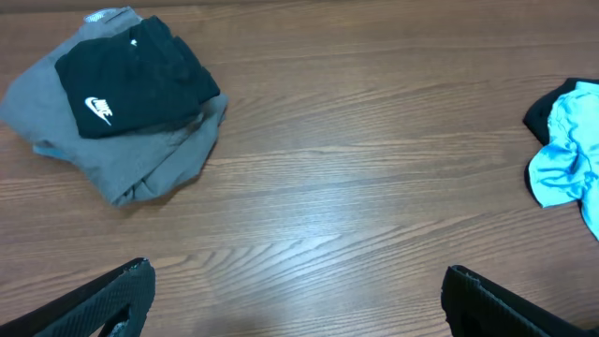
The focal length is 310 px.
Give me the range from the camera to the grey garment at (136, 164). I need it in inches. It's roughly 17.1 in from the lens.
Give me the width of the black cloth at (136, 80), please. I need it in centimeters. Maybe 18.5 cm.
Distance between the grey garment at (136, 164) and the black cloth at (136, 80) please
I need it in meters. It comes to 0.122 m.
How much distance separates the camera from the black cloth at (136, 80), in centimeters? Depth: 43.6 cm.
